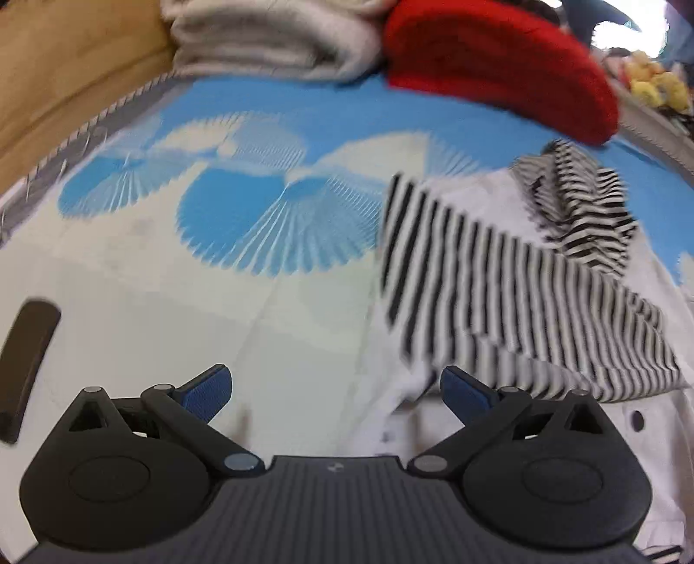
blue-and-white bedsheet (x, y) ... [243, 216]
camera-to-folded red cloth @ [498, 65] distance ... 48.1 cm
